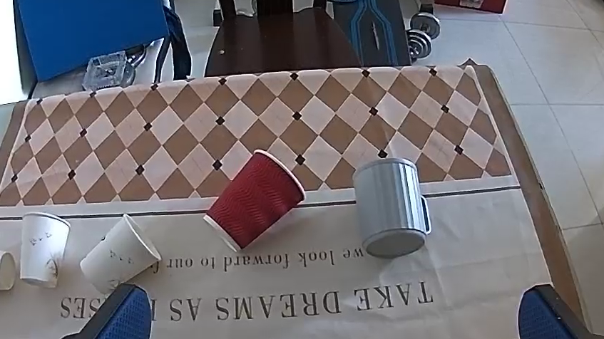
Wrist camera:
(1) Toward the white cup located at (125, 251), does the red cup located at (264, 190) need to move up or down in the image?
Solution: down
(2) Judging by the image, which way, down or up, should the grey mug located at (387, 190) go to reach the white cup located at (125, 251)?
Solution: down
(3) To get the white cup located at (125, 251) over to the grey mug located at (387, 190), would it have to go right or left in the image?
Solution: right
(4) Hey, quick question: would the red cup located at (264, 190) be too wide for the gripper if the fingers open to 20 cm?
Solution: no
